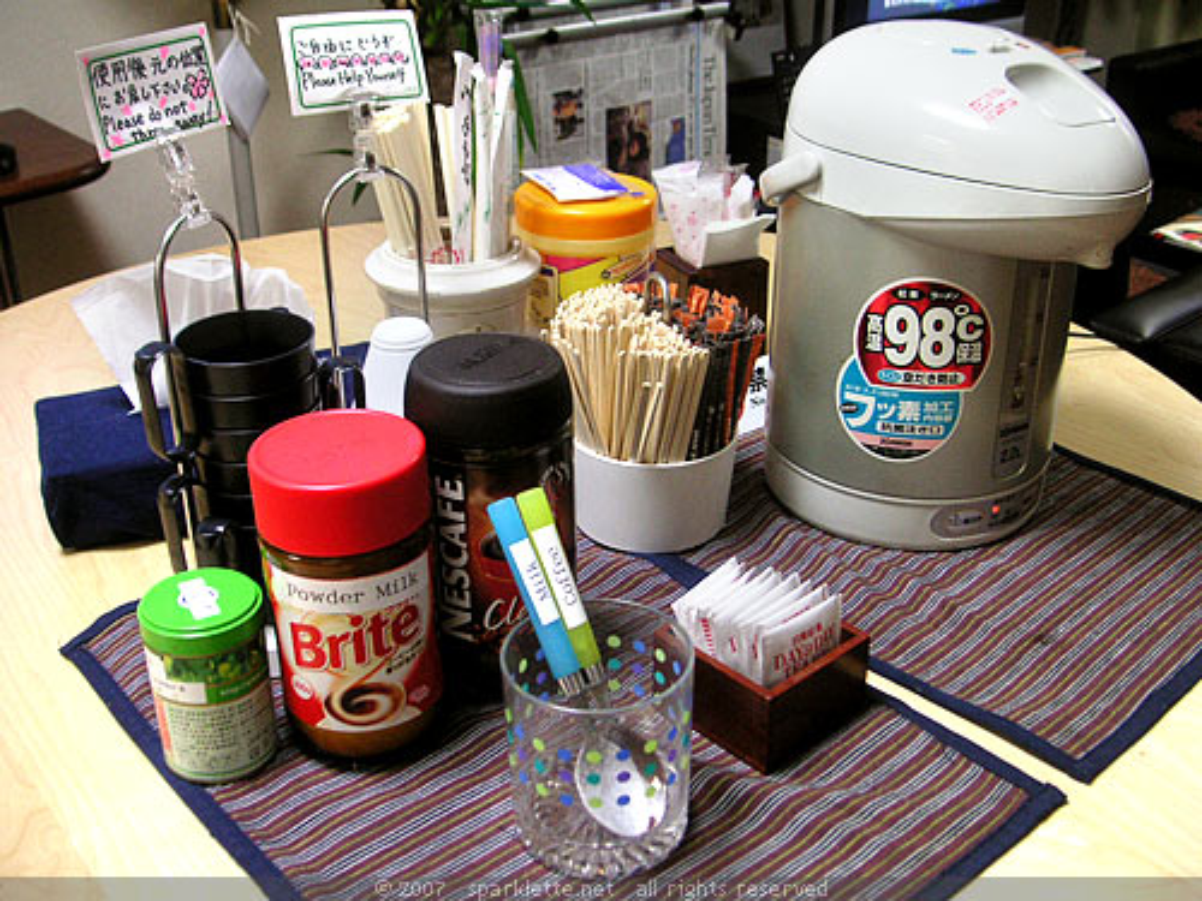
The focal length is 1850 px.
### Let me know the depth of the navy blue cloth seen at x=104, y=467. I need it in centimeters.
95.9 centimeters.

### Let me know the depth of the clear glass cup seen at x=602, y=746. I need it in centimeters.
78.7 centimeters.

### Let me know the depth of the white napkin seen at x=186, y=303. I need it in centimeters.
106.7 centimeters.

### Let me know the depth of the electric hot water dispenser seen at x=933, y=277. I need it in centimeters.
92.1 centimeters.

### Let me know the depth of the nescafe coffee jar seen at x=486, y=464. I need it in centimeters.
81.3 centimeters.

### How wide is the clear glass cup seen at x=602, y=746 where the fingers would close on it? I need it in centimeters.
7.6 centimeters.

